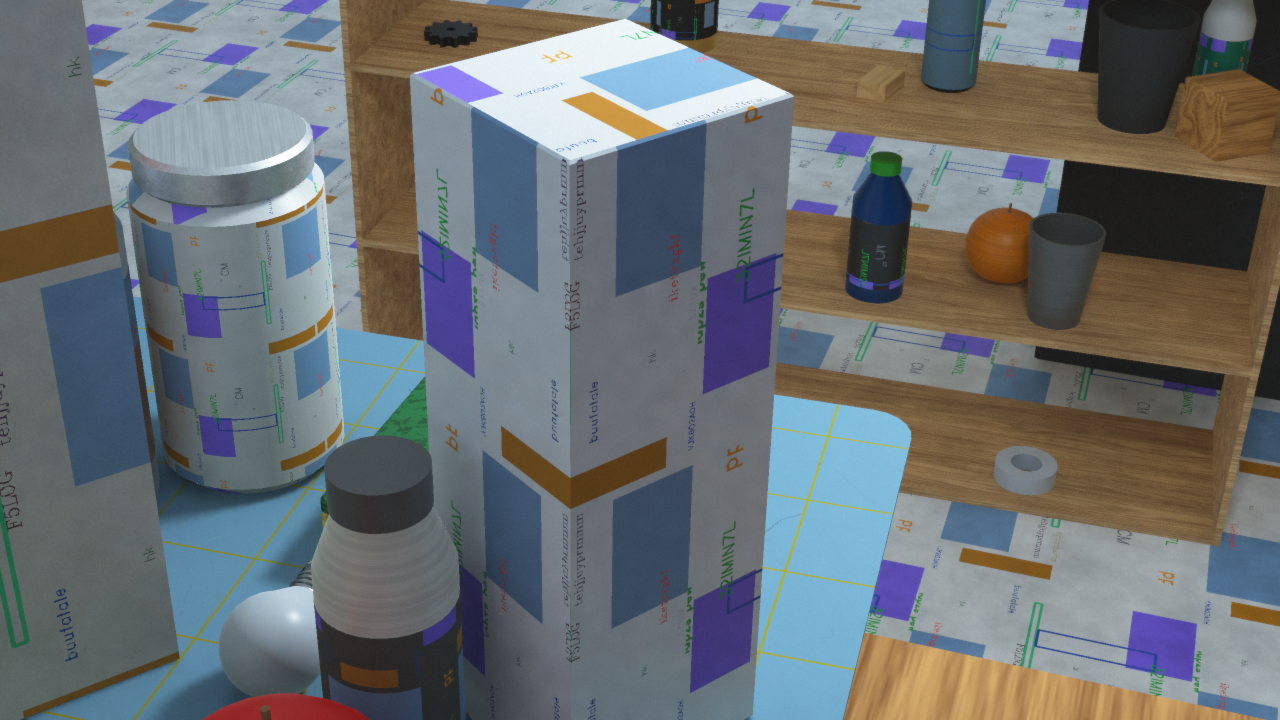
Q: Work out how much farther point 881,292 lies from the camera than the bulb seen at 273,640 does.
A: It's 117.3 centimeters farther away.
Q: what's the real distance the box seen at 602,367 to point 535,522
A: I'd say 5.8 centimeters.
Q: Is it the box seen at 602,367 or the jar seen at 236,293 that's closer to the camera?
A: Looks like the box.
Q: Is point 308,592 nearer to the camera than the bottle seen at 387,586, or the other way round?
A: The bottle seen at 387,586, I think.
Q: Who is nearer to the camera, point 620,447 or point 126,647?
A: Closer: point 620,447
